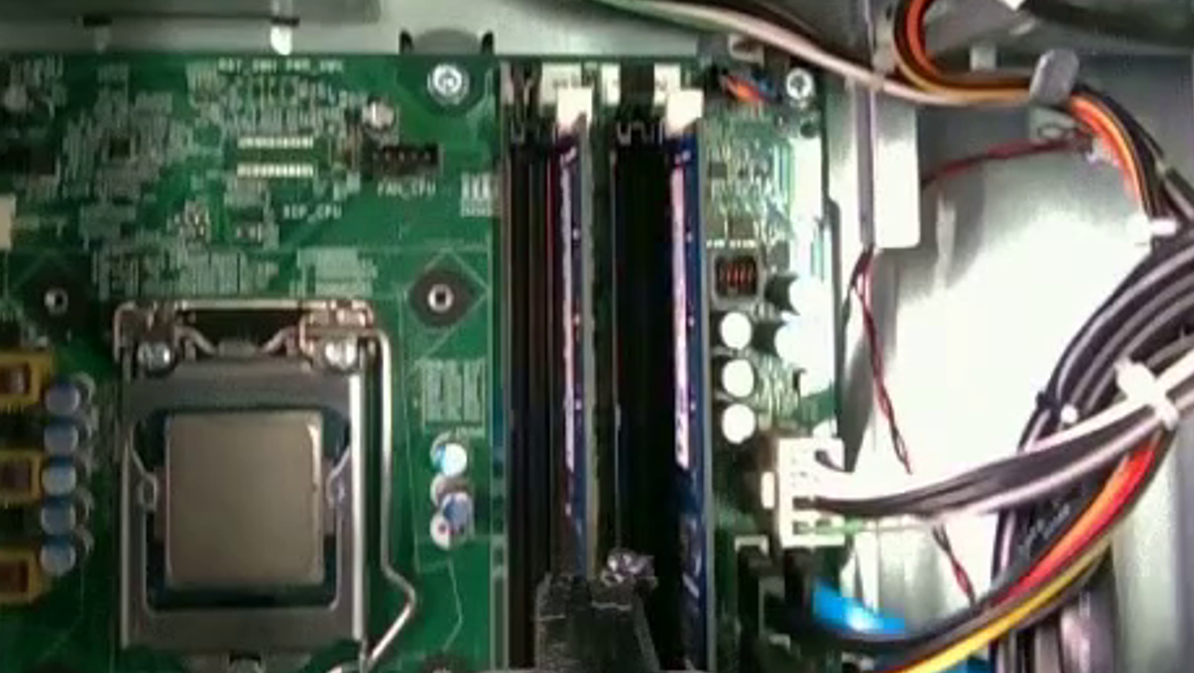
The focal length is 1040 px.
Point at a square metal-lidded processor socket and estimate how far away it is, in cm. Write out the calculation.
Pixel: (248, 499)
Endpoints: (245, 410), (245, 593)
Apparent span = 593 - 410 = 183 px
Physical span ~ 3.5 cm
Depth = focal length * physical span / apparent span = 1040 * 3.5 / 183 = 19.9 cm
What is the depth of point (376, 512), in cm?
20.3
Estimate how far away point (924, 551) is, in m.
0.22
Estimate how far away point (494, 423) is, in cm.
20.7
